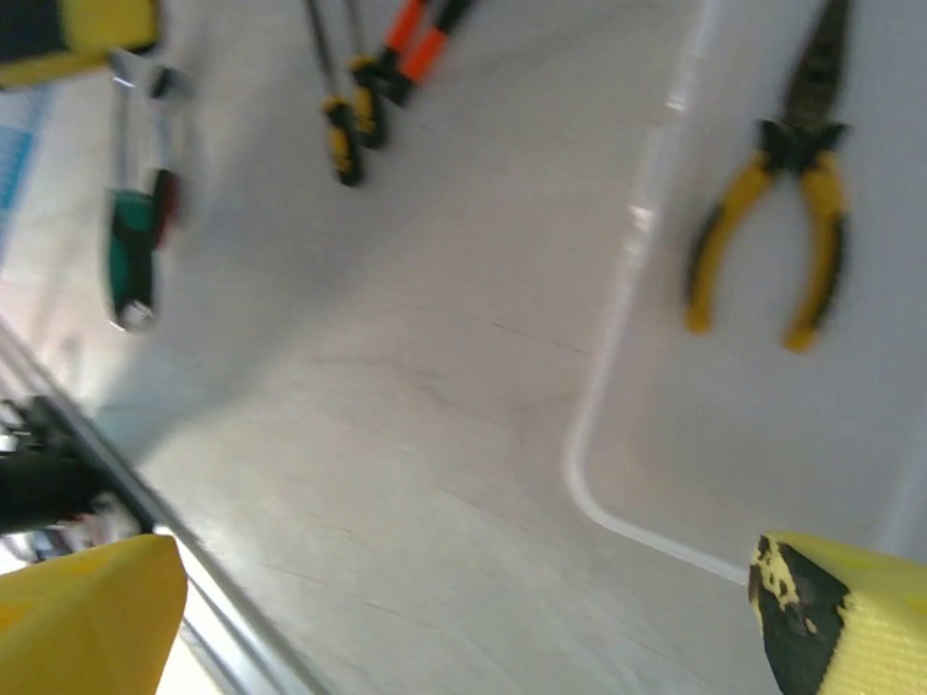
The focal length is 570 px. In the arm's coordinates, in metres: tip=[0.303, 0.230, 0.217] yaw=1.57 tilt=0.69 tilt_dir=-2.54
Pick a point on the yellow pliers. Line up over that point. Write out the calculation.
Yellow pliers: pixel (800, 141)
Where the gripper would land: (642, 456)
Error right in the image ≈ 0.072 m
Error up in the image ≈ 0.136 m
Image right, in the arm's axes = (cos(yaw), sin(yaw)) = (cos(1.57), sin(1.57)) = (0.001, 1.000)
Image up, in the arm's axes = (-sin(yaw), cos(yaw)) = (-1.000, 0.001)
Move = error right × image right + error up × image up = 0.072 × (0.001, 1.000) + 0.136 × (-1.000, 0.001) = (-0.136, 0.072) m
Goal = tip + move = (0.303, 0.230) + (-0.136, 0.072) = (0.167, 0.302) m
Length of the move = √((-0.136)² + 0.072²) = 0.154 m
Lined up already (within 0.02 m)? 0.154 ≥ 0.02, so no
